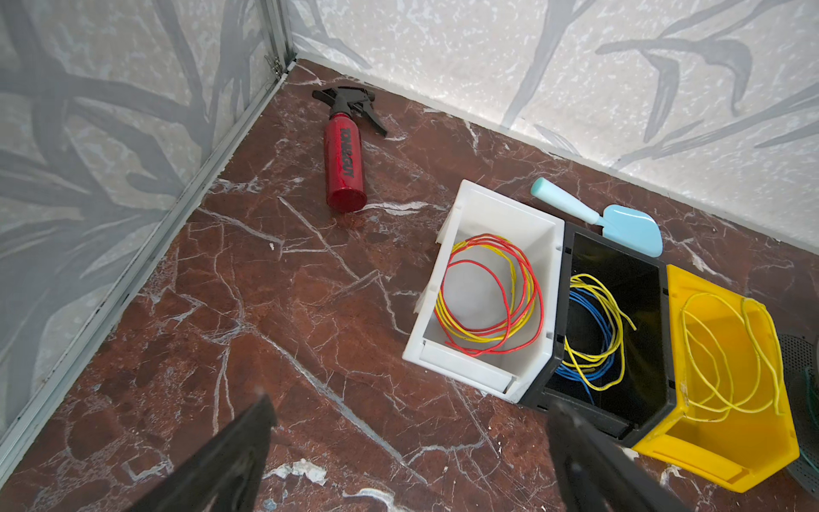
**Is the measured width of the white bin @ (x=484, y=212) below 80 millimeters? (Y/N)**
N

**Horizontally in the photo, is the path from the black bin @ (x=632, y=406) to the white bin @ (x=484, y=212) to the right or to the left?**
left

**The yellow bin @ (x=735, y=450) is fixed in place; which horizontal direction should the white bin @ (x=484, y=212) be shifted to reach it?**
right

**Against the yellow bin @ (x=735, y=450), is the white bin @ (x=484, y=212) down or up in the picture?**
up

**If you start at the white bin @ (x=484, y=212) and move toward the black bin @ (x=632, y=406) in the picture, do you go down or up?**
down

